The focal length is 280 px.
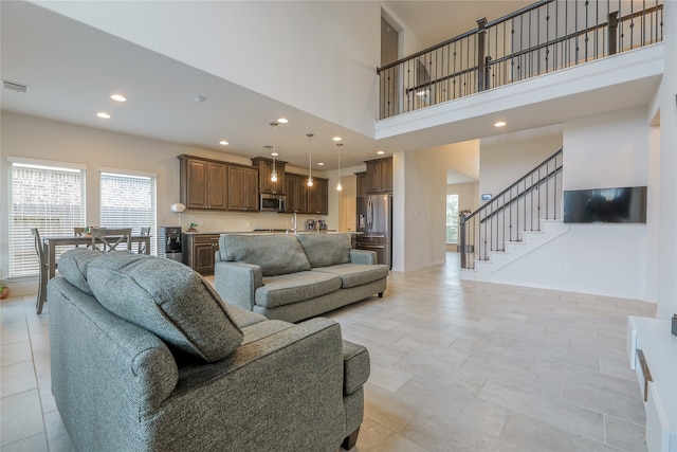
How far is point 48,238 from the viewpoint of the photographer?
343 centimetres

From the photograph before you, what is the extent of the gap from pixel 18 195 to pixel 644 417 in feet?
24.6

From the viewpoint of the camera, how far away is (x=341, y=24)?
16.3 feet

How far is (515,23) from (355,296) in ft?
28.4

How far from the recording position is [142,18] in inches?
108

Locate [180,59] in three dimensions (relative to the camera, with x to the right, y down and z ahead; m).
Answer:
(-1.68, -1.76, 3.00)

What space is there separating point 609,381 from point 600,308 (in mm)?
2289

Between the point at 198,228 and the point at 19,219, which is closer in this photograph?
the point at 19,219

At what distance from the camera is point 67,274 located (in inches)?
57.9

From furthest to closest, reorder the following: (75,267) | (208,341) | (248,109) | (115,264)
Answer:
(248,109)
(75,267)
(115,264)
(208,341)

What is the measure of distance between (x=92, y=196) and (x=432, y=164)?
745cm

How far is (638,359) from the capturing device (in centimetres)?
163

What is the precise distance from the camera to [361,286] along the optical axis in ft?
12.6

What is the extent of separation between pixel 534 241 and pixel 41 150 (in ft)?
27.6

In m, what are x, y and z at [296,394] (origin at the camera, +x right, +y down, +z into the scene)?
(-0.16, 0.63, 1.06)

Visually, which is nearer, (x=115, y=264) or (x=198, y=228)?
(x=115, y=264)

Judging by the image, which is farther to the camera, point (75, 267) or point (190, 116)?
point (190, 116)

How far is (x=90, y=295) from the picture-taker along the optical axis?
4.18 ft

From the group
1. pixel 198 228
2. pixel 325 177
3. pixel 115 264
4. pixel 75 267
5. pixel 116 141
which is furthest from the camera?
pixel 325 177

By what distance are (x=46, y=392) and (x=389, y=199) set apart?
6.12 metres

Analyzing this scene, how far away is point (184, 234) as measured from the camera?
5941 mm

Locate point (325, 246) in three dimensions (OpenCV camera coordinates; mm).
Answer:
(-200, 304, 4281)

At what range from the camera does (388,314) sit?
345 cm
